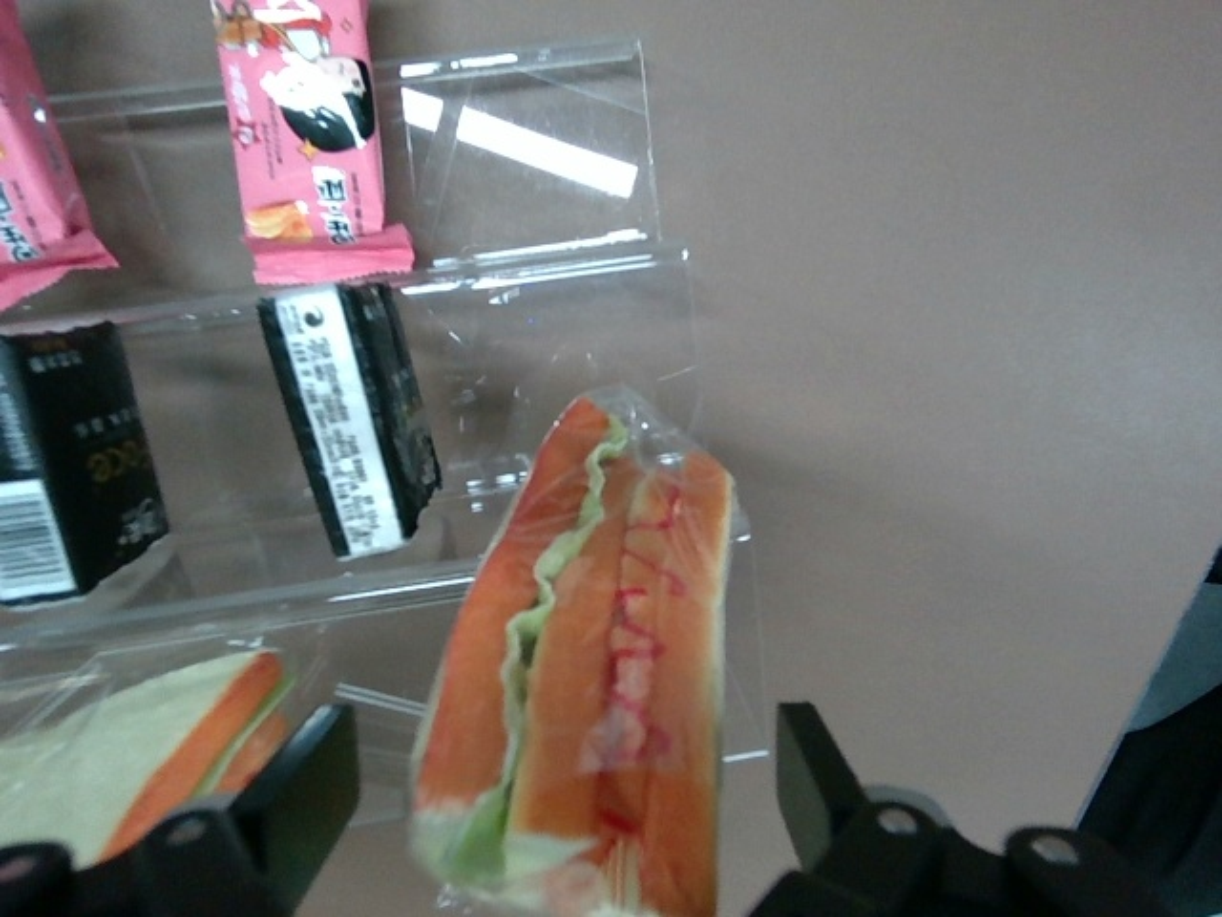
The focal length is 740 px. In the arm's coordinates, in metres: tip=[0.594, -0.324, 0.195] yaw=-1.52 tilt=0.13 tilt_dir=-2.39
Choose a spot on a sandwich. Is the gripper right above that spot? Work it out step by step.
Sandwich: at (590, 669)
Where the gripper would land: (573, 712)
Offset right in the image ≈ 0.004 m
Offset up in the image ≈ 0.024 m
Image right, in the arm's axes = (cos(yaw), sin(yaw)) = (cos(-1.52), sin(-1.52)) = (0.051, -0.999)
Image up, in the arm's axes = (-sin(yaw), cos(yaw)) = (0.999, 0.051)
Move = offset right * image right + offset up * image up = 0.004 * (0.051, -0.999) + 0.024 * (0.999, 0.051) = (0.024, -0.003) m
Goal = tip + move = (0.594, -0.324) + (0.024, -0.003) = (0.618, -0.327) m
Length of the move = sqrt(0.024^2 + (-0.003)^2) = 0.024 m
Lined up (within 0.02 m)? 0.024 >= 0.02, so no
